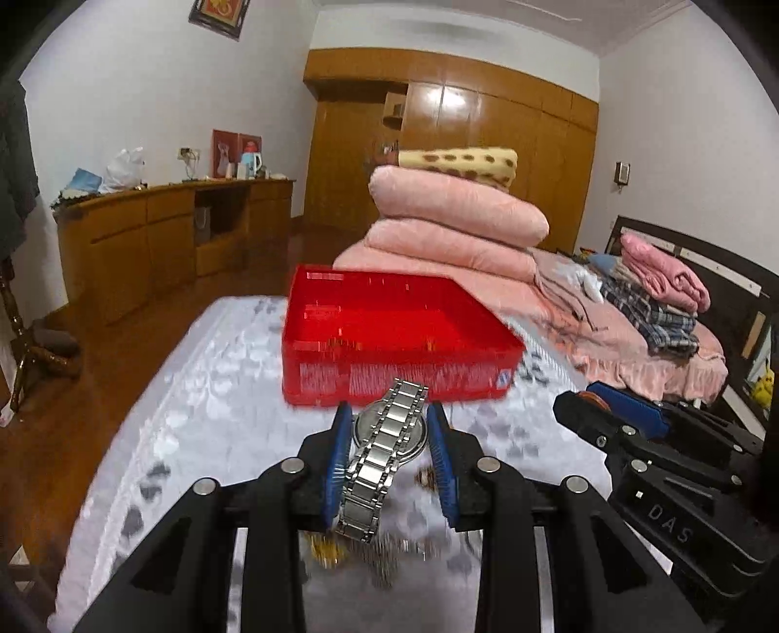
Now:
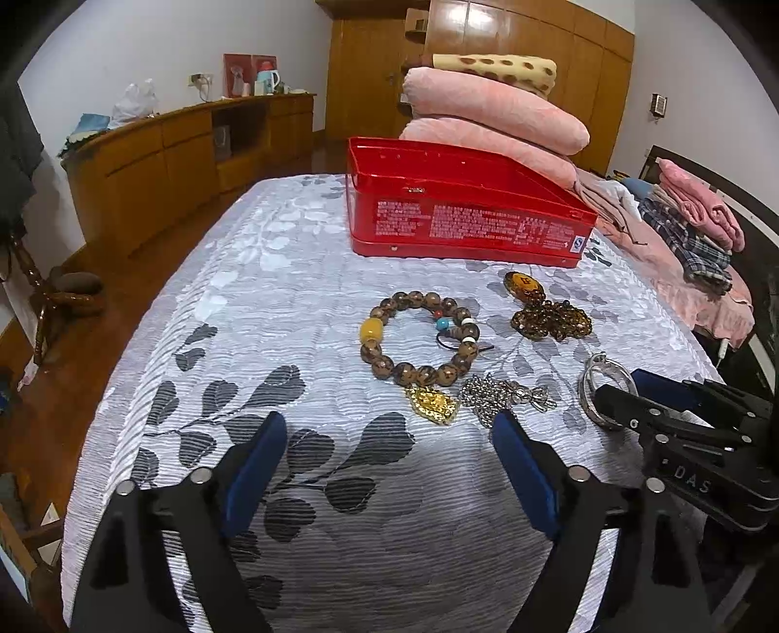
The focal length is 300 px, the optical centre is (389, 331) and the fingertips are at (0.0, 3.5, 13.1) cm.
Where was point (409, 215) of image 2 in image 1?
[328, 376]
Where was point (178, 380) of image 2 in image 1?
[142, 508]
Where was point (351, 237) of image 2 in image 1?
[282, 389]
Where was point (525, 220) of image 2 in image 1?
[443, 368]
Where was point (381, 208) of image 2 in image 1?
[303, 371]
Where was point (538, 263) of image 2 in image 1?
[462, 400]
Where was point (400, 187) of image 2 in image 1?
[317, 355]
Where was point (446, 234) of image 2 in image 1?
[364, 389]
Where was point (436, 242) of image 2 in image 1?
[356, 396]
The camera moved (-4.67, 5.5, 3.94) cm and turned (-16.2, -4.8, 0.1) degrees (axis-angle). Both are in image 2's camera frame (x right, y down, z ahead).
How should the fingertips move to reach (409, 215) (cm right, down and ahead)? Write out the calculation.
Match in image 1: (328, 376)
Lens distortion: too large to triangulate
Depth ≈ 21.9 cm
Right of the camera ≈ 1.5 cm
Down from the camera ≈ -8.9 cm
Offset = (right, down, depth) − fingertips = (1.5, -8.9, 21.9) − (0.0, 3.5, 13.1) = (1.5, -12.4, 8.8) cm
Would closing now pinch that exact spot? no
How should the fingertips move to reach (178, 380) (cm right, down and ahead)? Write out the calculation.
Match in image 1: (142, 508)
Lens distortion: too large to triangulate
Depth ≈ 13.4 cm
Right of the camera ≈ -11.6 cm
Down from the camera ≈ 2.7 cm
Offset = (right, down, depth) − fingertips = (-11.6, 2.7, 13.4) − (0.0, 3.5, 13.1) = (-11.6, -0.8, 0.3) cm
Would closing now pinch that exact spot? no
